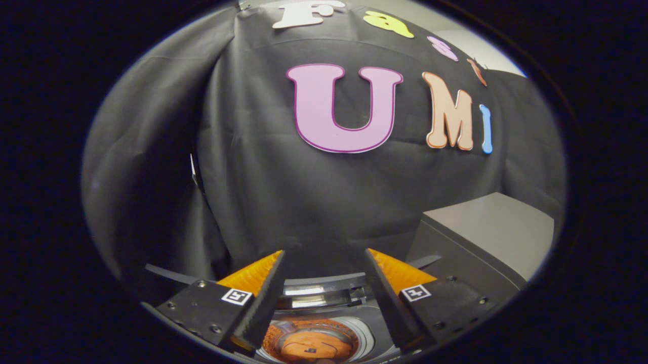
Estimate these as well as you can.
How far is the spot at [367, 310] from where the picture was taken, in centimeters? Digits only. 23.4
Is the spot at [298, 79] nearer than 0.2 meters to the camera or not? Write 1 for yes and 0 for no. 0
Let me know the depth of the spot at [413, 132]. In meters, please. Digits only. 0.406
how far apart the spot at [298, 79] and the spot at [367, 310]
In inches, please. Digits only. 24.6
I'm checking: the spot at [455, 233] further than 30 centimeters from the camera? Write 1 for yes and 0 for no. 0
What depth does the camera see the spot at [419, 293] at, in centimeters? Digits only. 6.1
